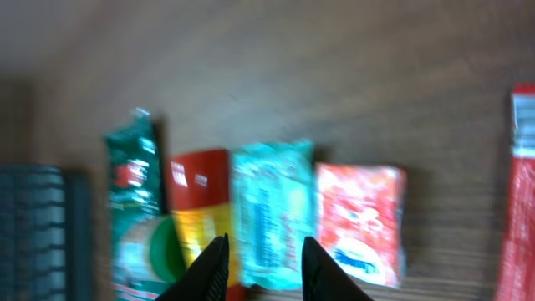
Q: If I poke the left side of the green lid, as seen in the image, does it move closer to the red packet at <359, 189>?
A: yes
Q: If I draw an arrow from the green lid to the gripper, does it point left or right?
A: right
Q: Turn the image a quarter turn counterclockwise. Which of the green lid or the red packet at <359, 189> would then be further right?
A: the green lid
Q: If this photo were cut into a left photo and a right photo, which one, right or left, would the red packet at <359, 189> mostly be missing from?
A: left
Q: Calling sorted(objects, key=lambda o: o.y) on pixel coordinates with y pointing down, which is first, the red packet at <359, 189> or the green lid?
A: the red packet
